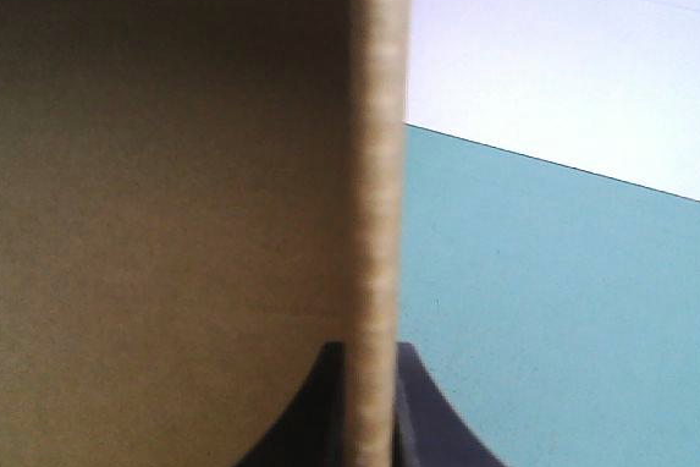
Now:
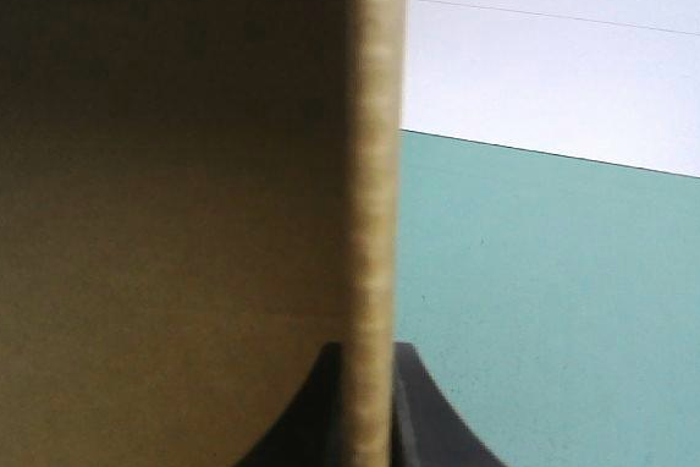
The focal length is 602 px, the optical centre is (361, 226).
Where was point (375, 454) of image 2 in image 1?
moved
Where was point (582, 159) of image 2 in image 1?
[604, 167]
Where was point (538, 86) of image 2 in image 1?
[567, 93]
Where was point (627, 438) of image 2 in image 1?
[615, 447]
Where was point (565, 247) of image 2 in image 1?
[577, 257]
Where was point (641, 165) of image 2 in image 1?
[663, 177]
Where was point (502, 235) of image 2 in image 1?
[518, 240]
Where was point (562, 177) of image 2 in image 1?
[583, 185]
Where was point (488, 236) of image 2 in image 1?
[504, 240]
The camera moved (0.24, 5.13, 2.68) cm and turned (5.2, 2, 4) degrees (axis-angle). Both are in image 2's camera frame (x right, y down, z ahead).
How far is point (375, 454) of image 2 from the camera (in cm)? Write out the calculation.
Same point in image 1: it moved, so can't triangulate
Depth ~ 8.8 cm
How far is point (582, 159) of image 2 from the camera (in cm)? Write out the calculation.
Same point in image 1: (604, 167)
Lens distortion: small
With the camera's turn undone = (604, 167) rotated by (-5.2, -2, -4) degrees = (576, 206)
Disparity in y = 206 - 159 = 47 px
Pixels from centre = 206 - 226 = -20 px
Depth = (focal length * move down - pixels from centre * move ahead) / disparity = (602 * 5.13 - (-20) * 2.68) / 47 = (3088.26 - (-53.6)) / 47 = 3141.86 / 47 = 66.8 cm
